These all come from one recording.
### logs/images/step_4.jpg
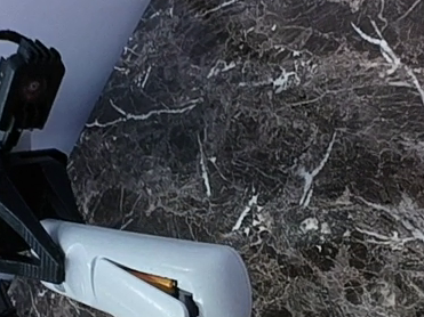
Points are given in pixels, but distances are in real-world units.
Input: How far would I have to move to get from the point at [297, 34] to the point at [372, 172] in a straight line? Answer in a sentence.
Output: I get 18.9 centimetres.
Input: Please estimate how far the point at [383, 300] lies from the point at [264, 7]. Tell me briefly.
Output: Approximately 36.7 centimetres.
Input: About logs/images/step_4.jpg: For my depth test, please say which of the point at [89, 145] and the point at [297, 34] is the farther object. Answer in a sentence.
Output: The point at [89, 145] is more distant.
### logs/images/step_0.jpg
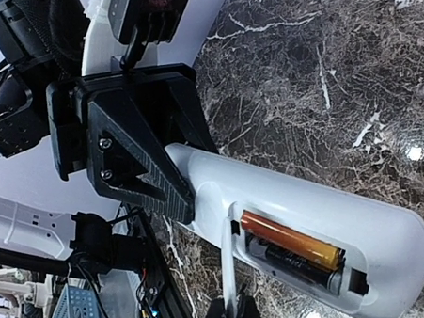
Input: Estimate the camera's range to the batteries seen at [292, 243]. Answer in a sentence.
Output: It's roughly 10.6 centimetres from the lens.
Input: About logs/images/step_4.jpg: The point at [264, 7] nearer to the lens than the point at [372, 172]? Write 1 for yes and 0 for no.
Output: 0
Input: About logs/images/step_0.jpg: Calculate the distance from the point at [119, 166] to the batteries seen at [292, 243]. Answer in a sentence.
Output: They're about 10.7 centimetres apart.
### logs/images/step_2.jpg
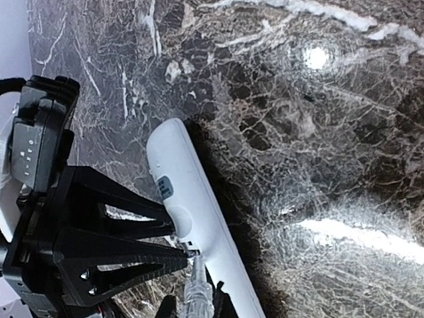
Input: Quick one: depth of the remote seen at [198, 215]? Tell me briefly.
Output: 16.1 centimetres.
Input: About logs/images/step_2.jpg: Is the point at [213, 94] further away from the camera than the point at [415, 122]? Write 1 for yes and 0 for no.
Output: 1
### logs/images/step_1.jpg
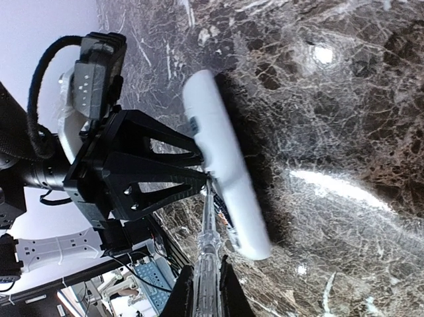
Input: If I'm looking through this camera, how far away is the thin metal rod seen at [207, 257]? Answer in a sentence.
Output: The camera is 9.2 centimetres from the thin metal rod seen at [207, 257].
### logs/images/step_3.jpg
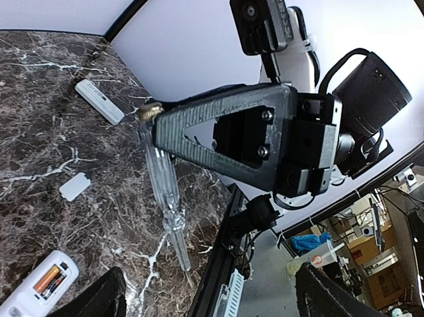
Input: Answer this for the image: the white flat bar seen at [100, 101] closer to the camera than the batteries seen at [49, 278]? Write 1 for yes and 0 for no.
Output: 0
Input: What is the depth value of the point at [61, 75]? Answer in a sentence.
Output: That's 41.3 centimetres.
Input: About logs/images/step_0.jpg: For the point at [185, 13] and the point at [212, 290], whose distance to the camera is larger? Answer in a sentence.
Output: It's the point at [185, 13].
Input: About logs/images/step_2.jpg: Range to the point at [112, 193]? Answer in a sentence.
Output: It's about 18.5 centimetres away.
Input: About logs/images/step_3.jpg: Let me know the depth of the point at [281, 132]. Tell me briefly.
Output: Depth: 12.7 centimetres.
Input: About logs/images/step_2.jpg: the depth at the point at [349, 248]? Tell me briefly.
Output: Maybe 11.8 centimetres.
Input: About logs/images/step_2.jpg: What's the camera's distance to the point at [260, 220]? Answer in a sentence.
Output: It's about 15.5 centimetres away.
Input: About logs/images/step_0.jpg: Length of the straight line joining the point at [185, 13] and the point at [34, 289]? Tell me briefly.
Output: About 124.5 centimetres.
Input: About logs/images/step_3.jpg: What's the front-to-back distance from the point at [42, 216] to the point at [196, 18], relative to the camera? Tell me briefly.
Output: 39.9 centimetres more distance.
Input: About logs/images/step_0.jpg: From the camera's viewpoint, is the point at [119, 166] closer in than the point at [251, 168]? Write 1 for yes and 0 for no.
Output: 0
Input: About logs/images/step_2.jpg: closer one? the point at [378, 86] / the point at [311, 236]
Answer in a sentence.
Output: It looks like the point at [378, 86] is nearer.
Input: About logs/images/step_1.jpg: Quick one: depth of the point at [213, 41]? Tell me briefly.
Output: 15.0 centimetres, roughly.
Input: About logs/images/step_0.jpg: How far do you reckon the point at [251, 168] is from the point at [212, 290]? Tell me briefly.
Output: Just about 30.2 centimetres.
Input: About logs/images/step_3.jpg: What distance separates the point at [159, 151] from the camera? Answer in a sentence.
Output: It's roughly 11.0 centimetres from the lens.
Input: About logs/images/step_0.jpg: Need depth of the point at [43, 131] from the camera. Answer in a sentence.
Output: I'd estimate 24.9 centimetres.
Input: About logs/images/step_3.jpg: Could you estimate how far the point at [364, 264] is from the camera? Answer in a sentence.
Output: The point at [364, 264] sits about 362.7 centimetres away.
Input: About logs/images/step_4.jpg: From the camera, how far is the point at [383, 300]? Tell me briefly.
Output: Roughly 24.7 centimetres.
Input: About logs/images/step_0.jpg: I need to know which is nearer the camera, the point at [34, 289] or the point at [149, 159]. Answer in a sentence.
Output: The point at [149, 159] is the nearer one.
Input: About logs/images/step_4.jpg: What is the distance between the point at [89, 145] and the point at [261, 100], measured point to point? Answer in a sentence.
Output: I get 34.0 centimetres.
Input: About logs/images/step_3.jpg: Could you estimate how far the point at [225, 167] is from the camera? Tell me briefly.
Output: Roughly 12.0 centimetres.
